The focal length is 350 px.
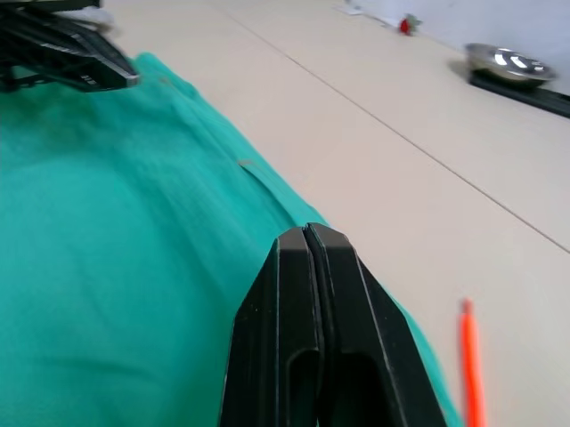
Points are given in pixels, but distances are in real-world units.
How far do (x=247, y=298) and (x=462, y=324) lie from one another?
0.14 metres

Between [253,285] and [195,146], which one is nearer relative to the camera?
[253,285]

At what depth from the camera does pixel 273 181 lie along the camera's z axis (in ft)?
0.72

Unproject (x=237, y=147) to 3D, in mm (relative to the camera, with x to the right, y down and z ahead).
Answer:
(-32, -41, 231)

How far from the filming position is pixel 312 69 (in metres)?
0.41

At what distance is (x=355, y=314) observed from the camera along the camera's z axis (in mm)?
61

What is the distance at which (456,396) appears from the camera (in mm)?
143

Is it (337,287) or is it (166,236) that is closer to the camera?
(337,287)

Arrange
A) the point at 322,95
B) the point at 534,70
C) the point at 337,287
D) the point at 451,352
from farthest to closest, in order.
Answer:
the point at 534,70 → the point at 322,95 → the point at 451,352 → the point at 337,287

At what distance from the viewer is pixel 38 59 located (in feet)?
0.62

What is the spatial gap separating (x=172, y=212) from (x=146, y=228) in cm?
1.6

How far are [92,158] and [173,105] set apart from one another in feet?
0.27

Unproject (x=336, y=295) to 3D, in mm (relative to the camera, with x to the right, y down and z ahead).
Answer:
(9, 16, 63)

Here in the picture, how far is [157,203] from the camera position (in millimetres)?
192

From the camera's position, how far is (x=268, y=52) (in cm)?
43.0

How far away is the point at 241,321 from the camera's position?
0.06 metres

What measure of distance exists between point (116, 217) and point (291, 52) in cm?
34.5

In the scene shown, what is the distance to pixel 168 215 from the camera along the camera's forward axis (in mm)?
188

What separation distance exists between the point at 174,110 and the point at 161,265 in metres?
0.14

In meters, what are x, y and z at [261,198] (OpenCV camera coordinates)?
(-0.014, -0.007, 0.204)

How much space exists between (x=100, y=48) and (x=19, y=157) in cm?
7.7

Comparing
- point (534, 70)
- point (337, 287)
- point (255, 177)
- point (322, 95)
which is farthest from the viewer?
point (534, 70)

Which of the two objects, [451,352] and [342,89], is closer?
[451,352]
